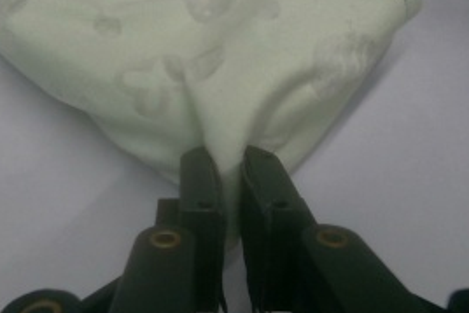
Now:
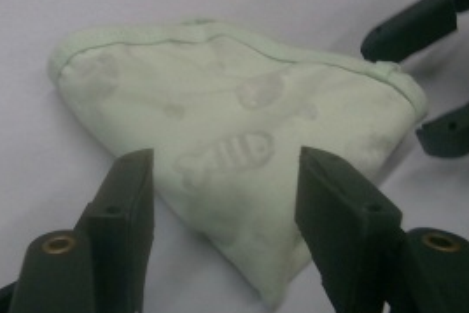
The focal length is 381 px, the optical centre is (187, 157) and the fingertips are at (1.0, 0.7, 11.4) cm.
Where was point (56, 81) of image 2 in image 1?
out of view
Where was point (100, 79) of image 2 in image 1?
out of view
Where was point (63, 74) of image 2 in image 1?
out of view
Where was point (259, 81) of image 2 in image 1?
out of view
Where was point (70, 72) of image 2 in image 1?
out of view
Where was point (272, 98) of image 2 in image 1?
[228, 3]
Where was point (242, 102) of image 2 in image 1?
[193, 12]
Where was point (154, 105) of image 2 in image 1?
[81, 19]
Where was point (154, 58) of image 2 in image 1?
out of view
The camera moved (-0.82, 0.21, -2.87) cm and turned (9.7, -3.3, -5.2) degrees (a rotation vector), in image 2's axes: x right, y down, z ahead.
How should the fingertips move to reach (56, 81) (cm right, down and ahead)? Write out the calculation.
Match in image 1: out of view, so can't triangulate
Estimated depth ≈ 16.2 cm
Right of the camera = (x - centre x) × depth / focal length = (56 - 187) × 16.2 / 381 = -5.6 cm
Down from the camera = (y - centre y) × depth / focal length = (81 - 157) × 16.2 / 381 = -3.2 cm
From the fingertips = (right, down, depth) - fingertips = (-5.6, -3.2, 16.2) - (1.0, 0.7, 11.4) = (-6.6, -3.9, 4.8) cm
Between the fingers? no
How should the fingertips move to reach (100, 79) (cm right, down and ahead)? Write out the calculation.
Match in image 1: out of view, so can't triangulate
Estimated depth ≈ 15.1 cm
Right of the camera = (x - centre x) × depth / focal length = (100 - 187) × 15.1 / 381 = -3.4 cm
Down from the camera = (y - centre y) × depth / focal length = (79 - 157) × 15.1 / 381 = -3.1 cm
From the fingertips = (right, down, depth) - fingertips = (-3.4, -3.1, 15.1) - (1.0, 0.7, 11.4) = (-4.4, -3.8, 3.7) cm
Between the fingers? no
